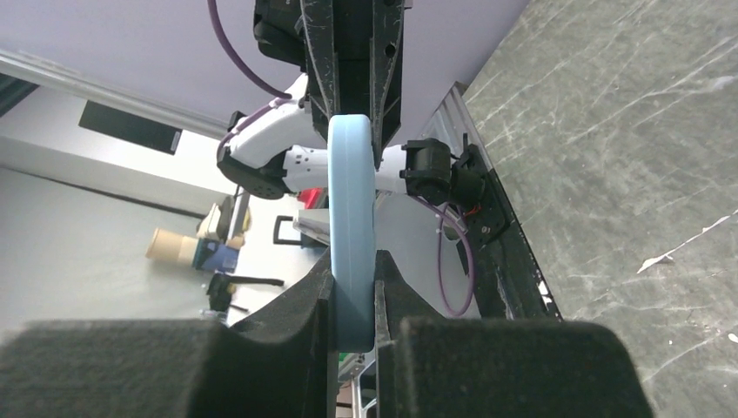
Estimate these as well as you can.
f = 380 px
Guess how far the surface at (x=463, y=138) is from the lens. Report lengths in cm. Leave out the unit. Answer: 70.2
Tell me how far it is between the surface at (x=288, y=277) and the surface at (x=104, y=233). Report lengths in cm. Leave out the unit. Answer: 146.0
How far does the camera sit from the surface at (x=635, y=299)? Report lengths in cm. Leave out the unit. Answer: 37.3
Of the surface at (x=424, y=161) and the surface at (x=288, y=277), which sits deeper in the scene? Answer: surface at (x=288, y=277)
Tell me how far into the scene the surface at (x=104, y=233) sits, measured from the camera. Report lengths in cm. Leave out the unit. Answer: 289.1
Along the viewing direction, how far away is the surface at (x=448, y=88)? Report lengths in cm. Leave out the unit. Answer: 82.7
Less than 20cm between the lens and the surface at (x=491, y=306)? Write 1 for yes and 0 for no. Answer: 0
